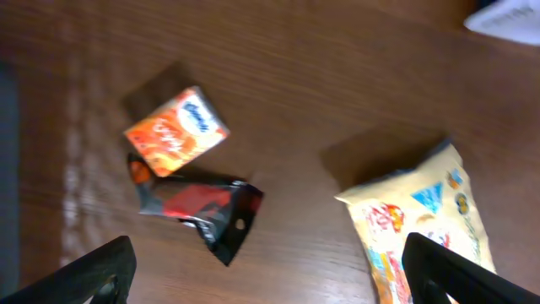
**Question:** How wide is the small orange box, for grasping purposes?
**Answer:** 5.3 cm

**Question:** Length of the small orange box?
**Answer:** 7.6 cm

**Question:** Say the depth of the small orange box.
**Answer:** 23.9 cm

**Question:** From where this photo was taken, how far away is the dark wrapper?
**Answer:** 25.5 cm

